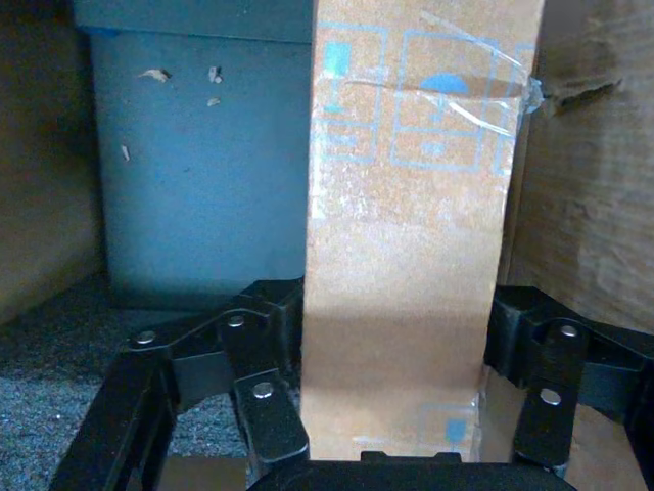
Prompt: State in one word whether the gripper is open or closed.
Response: Open

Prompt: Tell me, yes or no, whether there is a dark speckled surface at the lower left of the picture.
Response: Yes, there is.

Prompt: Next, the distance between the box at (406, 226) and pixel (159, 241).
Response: Just about 23.7 centimetres.

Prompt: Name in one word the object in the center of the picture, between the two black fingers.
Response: Box

